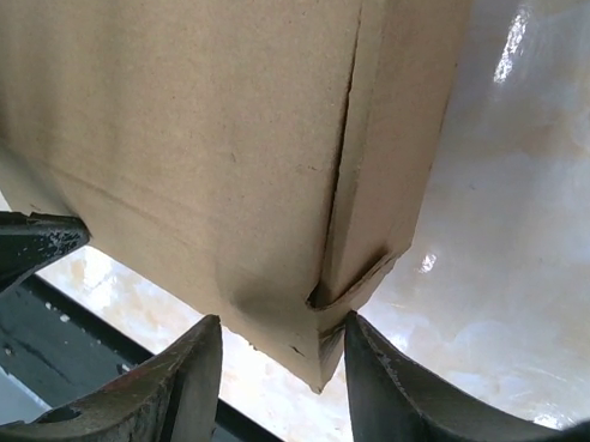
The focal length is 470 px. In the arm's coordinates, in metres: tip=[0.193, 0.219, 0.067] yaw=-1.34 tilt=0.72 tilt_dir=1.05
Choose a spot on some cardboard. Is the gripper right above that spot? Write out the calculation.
Cardboard: at (235, 123)
Going straight down, the gripper lands at: (283, 322)
Offset right in the picture ≈ -0.006 m
Offset up in the picture ≈ 0.062 m
Picture right, in the arm's axes = (cos(yaw), sin(yaw)) = (cos(-1.34), sin(-1.34)) = (0.229, -0.973)
Picture up, in the arm's axes = (-sin(yaw), cos(yaw)) = (0.973, 0.229)
Move = offset right * picture right + offset up * picture up = -0.006 * (0.229, -0.973) + 0.062 * (0.973, 0.229) = (0.059, 0.020) m
Goal = tip + move = (0.193, 0.219) + (0.059, 0.020) = (0.252, 0.239) m
Length of the move = sqrt(0.059^2 + 0.020^2) = 0.062 m
Lined up (within 0.02 m)? 0.062 >= 0.02, so no
